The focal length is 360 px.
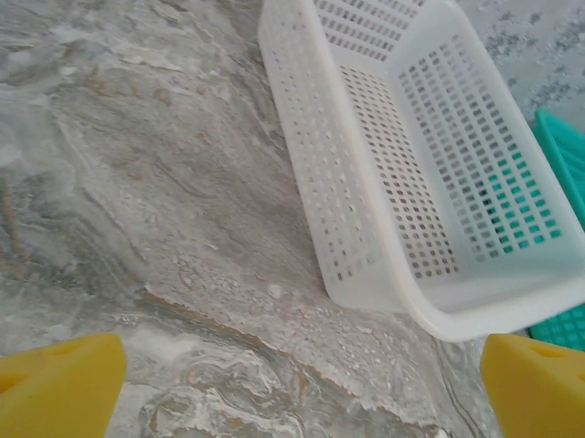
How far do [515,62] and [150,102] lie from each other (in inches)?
18.26

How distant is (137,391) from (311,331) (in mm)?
116

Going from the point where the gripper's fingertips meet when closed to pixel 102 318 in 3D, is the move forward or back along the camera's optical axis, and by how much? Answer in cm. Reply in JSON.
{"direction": "forward", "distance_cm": 9.6}

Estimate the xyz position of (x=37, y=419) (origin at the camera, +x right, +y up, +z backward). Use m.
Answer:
(-0.048, -0.037, -0.065)

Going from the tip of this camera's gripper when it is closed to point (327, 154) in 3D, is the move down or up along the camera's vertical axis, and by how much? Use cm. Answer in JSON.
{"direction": "up", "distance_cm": 7.6}

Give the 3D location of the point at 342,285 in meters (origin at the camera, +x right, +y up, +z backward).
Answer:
(0.030, -0.044, -0.238)

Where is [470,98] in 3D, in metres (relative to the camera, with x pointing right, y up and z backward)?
(0.190, 0.133, -0.390)

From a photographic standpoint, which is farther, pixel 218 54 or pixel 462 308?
pixel 218 54

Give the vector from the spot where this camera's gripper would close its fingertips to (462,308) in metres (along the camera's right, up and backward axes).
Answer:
(0.092, -0.016, -0.109)

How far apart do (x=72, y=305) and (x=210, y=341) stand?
7.7cm

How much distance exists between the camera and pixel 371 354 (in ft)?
0.90

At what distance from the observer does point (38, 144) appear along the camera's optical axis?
208 millimetres

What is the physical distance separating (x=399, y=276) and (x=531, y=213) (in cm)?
25.0

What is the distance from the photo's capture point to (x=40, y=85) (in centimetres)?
22.3

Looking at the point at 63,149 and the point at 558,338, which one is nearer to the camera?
the point at 63,149

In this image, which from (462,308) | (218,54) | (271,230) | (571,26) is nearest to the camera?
(462,308)

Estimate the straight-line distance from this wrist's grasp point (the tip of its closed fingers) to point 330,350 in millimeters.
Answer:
175

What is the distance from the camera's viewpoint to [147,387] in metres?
0.19

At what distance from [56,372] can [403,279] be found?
0.14 m

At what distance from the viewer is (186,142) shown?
26.3 cm

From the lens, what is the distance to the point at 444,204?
0.40 metres

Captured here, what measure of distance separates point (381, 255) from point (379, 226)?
0.02 m

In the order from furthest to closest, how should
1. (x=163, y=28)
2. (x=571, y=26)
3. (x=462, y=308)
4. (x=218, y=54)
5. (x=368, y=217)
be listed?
(x=571, y=26)
(x=218, y=54)
(x=163, y=28)
(x=462, y=308)
(x=368, y=217)

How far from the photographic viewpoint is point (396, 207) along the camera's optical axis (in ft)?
1.16

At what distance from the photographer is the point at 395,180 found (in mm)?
370

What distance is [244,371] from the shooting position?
21.7cm
